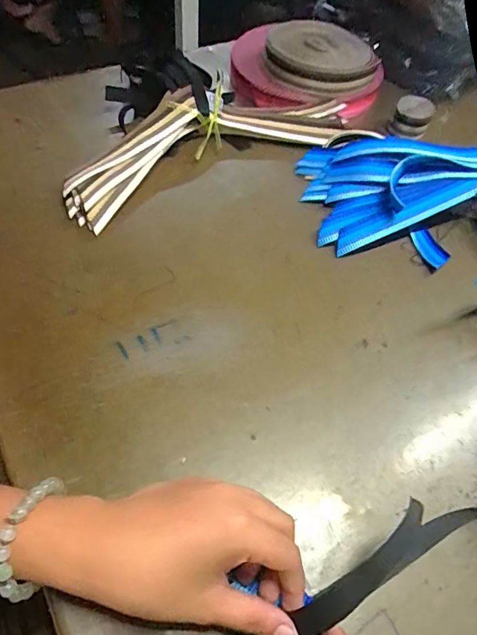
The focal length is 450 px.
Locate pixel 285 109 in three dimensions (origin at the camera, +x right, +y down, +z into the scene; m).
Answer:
(0.056, -0.253, 0.548)

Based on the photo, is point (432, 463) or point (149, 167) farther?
point (149, 167)

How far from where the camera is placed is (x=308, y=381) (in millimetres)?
359

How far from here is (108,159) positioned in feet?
1.51

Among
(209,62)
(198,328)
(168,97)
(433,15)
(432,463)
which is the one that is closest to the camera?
(432,463)

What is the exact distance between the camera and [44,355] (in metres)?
0.36

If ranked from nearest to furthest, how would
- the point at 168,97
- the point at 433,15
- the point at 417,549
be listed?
1. the point at 417,549
2. the point at 168,97
3. the point at 433,15

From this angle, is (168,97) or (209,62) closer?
(168,97)

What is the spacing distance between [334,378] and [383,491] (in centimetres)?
9.0

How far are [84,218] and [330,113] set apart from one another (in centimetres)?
31.8

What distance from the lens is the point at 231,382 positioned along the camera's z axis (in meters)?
0.35

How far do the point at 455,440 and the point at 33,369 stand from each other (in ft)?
1.07

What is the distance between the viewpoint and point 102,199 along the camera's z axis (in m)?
0.44

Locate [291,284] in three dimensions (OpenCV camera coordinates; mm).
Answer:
(49, -31, 417)

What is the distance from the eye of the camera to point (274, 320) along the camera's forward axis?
39.0 cm

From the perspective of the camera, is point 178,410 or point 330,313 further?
point 330,313

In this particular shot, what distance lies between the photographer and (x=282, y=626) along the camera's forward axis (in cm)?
25.1

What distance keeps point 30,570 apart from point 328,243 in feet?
1.16

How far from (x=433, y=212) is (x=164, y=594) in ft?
1.33

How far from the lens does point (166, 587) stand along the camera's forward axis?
0.22m

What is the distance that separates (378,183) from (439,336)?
17.0 centimetres

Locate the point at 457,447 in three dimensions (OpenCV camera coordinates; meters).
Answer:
(0.165, 0.098, 0.340)

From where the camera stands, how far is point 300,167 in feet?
1.66
